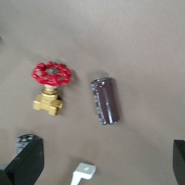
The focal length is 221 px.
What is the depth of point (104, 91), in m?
0.300
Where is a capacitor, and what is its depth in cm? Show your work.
Location: (105, 101)
Edge pixels: (101, 78), (109, 124)
Span in the image = sqrt((109 - 101)^2 + (124 - 78)^2) = 47 px
Physical span ≈ 6.5 cm
Distance from the camera = focal length * physical span / span in the image = 221 * 6.5 / 47 = 30.6 cm
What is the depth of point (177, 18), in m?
0.298
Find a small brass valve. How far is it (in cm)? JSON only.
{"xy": [50, 89], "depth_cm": 30.7}
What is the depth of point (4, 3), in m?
0.323
